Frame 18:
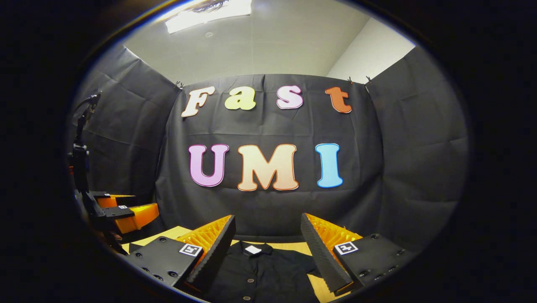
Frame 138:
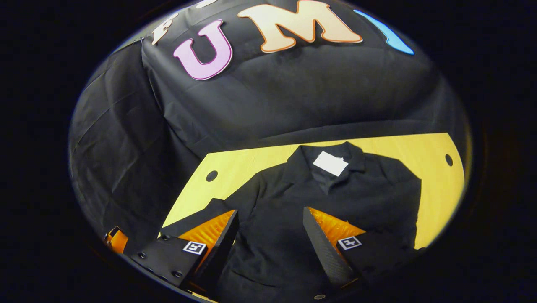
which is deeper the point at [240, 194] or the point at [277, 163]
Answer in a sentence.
Looking at the point at [240, 194] and the point at [277, 163], the one further back is the point at [277, 163].

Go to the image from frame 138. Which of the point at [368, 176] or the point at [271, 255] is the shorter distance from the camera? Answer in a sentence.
Of the point at [368, 176] and the point at [271, 255], the camera is closer to the point at [271, 255].

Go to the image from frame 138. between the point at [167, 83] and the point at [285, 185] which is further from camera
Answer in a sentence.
Seen from the camera, of the point at [167, 83] and the point at [285, 185] the further one is the point at [167, 83].

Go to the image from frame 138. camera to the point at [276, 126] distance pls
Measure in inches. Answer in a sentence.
Relative to the camera, the point at [276, 126] sits at a depth of 21.6 inches.

